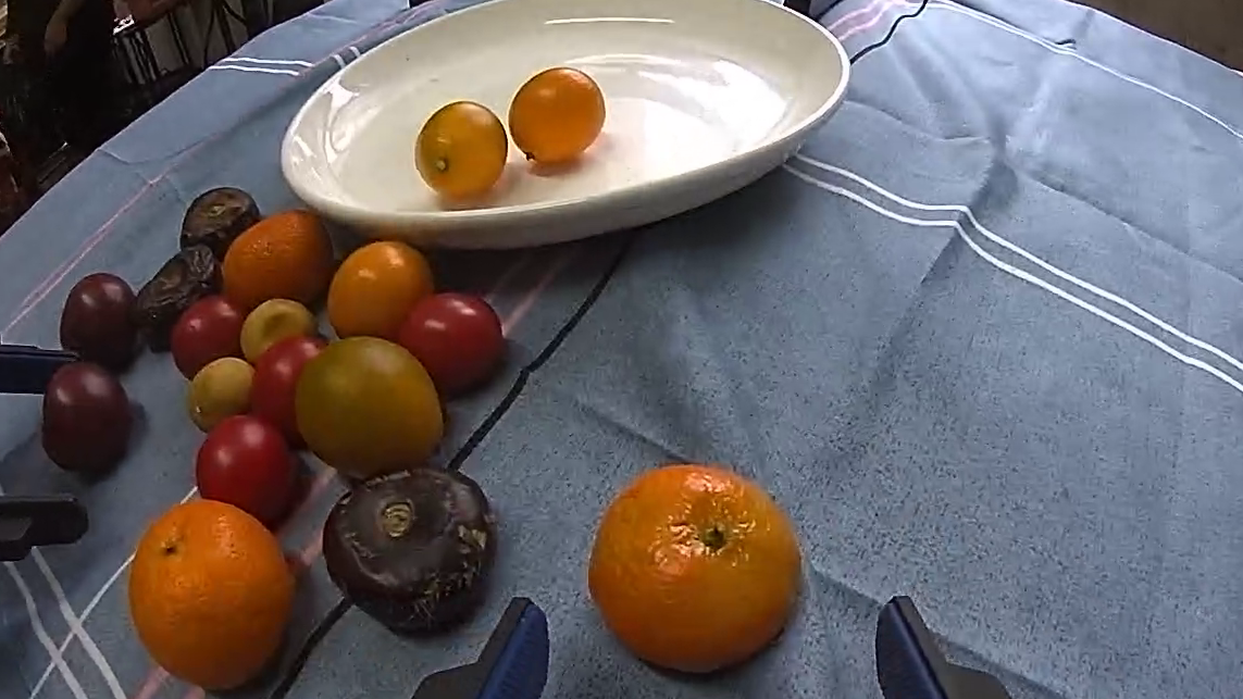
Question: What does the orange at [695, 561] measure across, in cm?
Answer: I'd estimate 4 cm.

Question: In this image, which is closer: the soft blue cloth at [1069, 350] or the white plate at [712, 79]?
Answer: It looks like the soft blue cloth is nearer.

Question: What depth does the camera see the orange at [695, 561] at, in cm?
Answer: It's 12 cm away.

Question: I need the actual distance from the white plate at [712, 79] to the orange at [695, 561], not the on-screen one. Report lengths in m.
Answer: Roughly 0.26 m.

